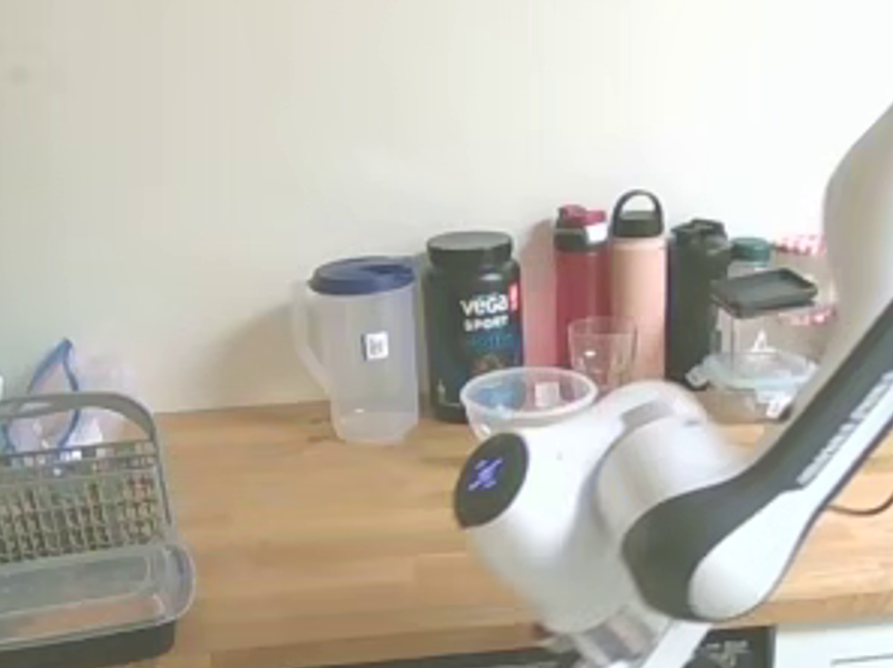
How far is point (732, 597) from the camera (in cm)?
69.9
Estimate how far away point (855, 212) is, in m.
0.683
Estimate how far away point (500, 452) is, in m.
0.782
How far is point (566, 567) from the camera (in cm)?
77.9
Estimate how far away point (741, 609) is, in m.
0.707
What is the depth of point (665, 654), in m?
0.898
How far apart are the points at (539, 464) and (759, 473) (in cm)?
14.2
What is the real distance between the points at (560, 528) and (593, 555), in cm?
3.8
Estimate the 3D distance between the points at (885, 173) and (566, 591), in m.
0.324
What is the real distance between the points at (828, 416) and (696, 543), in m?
0.103
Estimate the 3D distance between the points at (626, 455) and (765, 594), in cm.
12.4
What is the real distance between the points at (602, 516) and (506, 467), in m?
0.070
